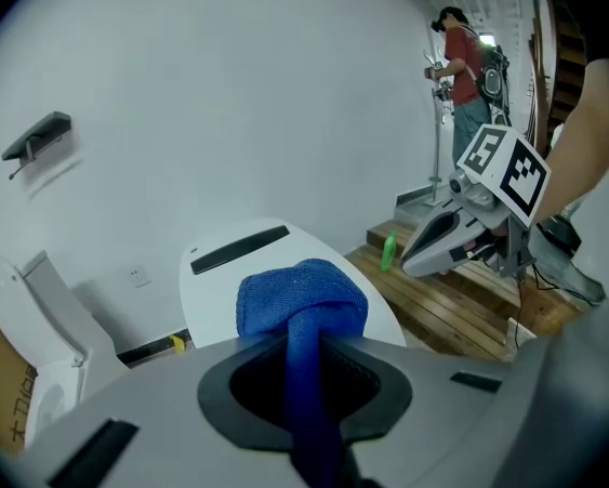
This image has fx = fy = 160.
Q1. What depth would a depth sensor at the camera report for pixel <395, 281>? Reply in plain English.
A1. About 812 mm.

Q2. What depth would a depth sensor at the camera report for pixel <308, 227>? Reply in plain English.
A2. About 828 mm.

Q3. What depth would a depth sensor at the camera report for pixel <429, 290>? Reply in plain English.
A3. About 716 mm.

Q4. What depth would a depth sensor at the camera report for pixel <279, 141>? Reply in plain English.
A4. About 583 mm.

